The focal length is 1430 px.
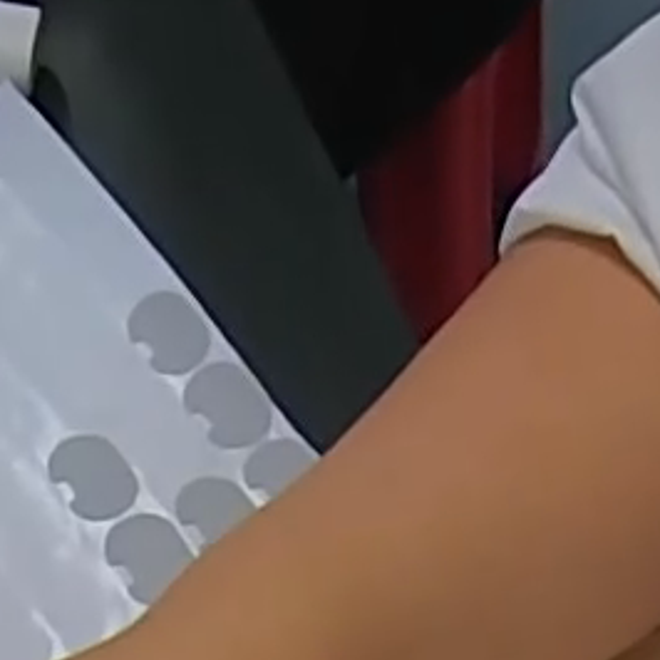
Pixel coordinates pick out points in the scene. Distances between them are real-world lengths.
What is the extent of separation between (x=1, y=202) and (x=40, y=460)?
10.1 cm

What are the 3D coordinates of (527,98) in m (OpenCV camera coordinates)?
(0.154, -0.181, 1.193)

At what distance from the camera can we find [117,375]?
0.417 m

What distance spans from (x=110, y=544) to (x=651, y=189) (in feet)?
0.534

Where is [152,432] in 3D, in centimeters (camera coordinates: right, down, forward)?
(-5.0, 2.9, 40.3)

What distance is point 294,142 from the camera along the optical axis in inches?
21.20

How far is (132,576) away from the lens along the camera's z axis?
373 millimetres

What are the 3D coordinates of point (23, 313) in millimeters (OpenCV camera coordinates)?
(-92, -5, 427)

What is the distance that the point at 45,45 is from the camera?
20.21 inches

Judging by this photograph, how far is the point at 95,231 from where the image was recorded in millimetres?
446

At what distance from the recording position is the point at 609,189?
0.359 meters

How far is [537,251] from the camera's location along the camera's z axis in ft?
1.181

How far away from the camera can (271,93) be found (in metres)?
0.542

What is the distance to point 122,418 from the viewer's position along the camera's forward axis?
16.02 inches

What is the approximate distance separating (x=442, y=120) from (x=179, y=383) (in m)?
0.613
